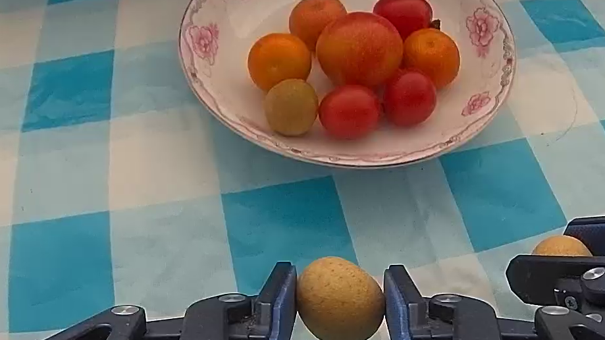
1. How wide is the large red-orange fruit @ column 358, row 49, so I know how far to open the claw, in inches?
1.7 inches
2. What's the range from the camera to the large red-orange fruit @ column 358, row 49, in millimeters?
238 millimeters
